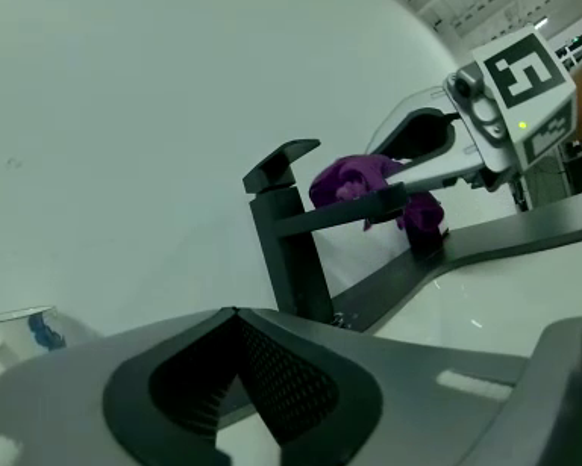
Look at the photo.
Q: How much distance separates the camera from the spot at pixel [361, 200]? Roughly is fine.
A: about 15 centimeters
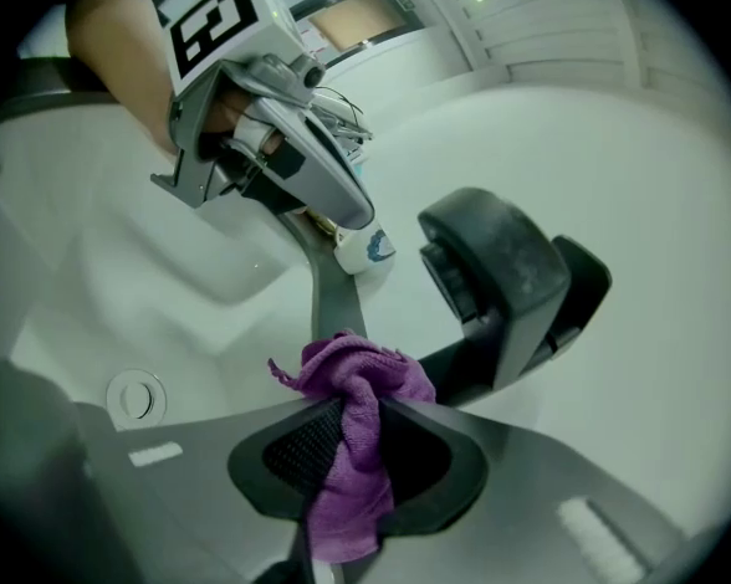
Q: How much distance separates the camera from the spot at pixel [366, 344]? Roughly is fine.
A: about 12 centimeters
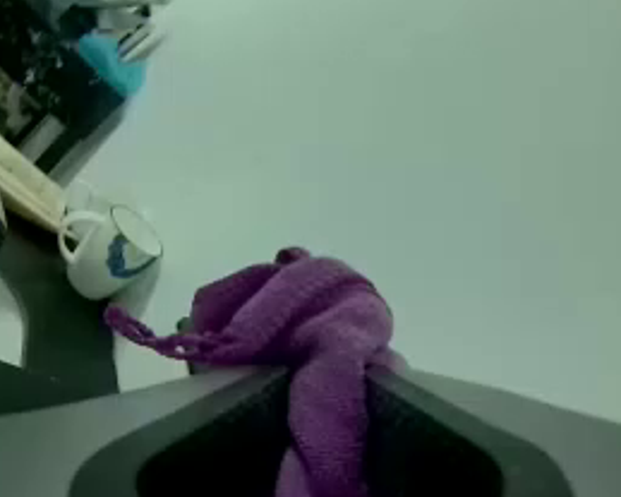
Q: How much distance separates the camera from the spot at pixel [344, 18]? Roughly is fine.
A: about 51 centimeters
